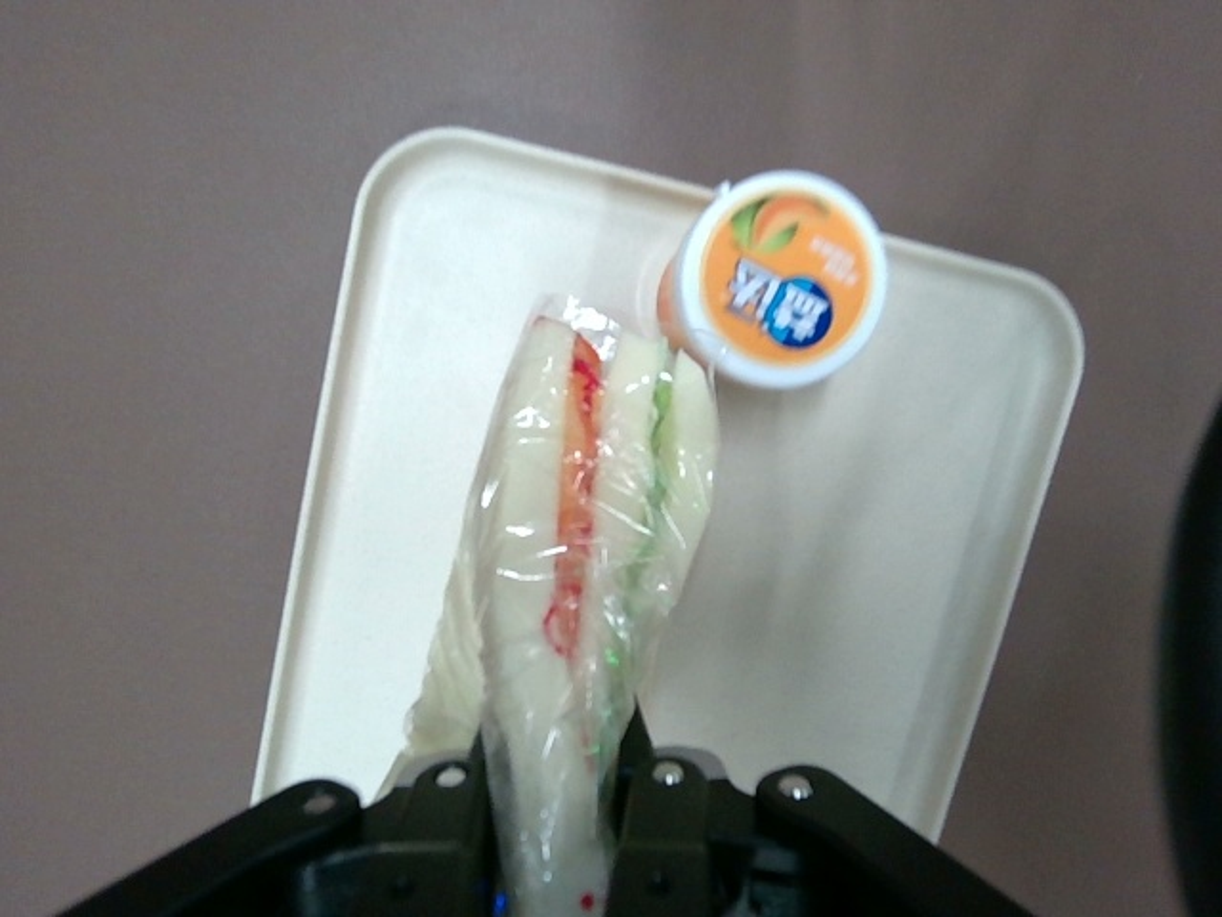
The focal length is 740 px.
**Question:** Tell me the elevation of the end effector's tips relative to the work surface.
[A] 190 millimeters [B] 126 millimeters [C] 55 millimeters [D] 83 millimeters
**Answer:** B

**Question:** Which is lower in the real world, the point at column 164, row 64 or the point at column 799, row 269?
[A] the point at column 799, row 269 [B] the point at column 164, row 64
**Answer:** B

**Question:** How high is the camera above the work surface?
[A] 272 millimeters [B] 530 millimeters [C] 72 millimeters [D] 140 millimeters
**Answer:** A

